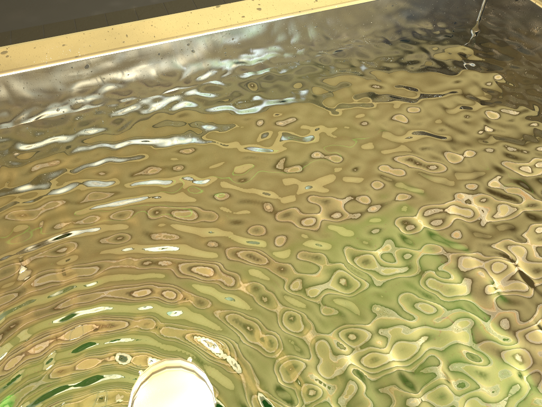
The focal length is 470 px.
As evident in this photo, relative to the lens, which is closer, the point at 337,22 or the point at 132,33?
the point at 132,33

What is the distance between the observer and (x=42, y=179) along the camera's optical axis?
2.72ft

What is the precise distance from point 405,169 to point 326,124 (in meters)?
0.18

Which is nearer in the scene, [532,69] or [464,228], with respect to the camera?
[464,228]

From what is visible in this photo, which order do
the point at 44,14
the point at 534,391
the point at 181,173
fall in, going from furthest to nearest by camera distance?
the point at 44,14, the point at 181,173, the point at 534,391

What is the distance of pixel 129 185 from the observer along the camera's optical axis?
32.1 inches

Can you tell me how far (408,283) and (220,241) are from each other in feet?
0.95

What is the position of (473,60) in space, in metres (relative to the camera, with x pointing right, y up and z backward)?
(0.45, 0.30, -1.05)

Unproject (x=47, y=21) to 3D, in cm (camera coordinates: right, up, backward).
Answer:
(-115, 90, -242)

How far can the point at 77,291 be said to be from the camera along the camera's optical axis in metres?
0.68

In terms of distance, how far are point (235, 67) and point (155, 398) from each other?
836 millimetres

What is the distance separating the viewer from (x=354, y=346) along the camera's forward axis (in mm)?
625

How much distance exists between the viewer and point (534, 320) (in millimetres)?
639

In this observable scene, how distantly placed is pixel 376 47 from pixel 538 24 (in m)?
0.34

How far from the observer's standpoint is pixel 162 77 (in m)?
0.96

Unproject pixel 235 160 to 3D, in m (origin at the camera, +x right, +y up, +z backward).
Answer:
(-0.06, 0.06, -0.85)

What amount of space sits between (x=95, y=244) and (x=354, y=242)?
1.32 feet

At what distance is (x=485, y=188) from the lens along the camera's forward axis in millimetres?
798

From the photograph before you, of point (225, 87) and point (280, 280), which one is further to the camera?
point (225, 87)

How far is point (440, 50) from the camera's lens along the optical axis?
3.51 feet

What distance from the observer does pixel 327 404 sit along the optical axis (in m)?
0.57

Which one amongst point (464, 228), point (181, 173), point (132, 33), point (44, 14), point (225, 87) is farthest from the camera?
point (44, 14)

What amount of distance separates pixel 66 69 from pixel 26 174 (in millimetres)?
209
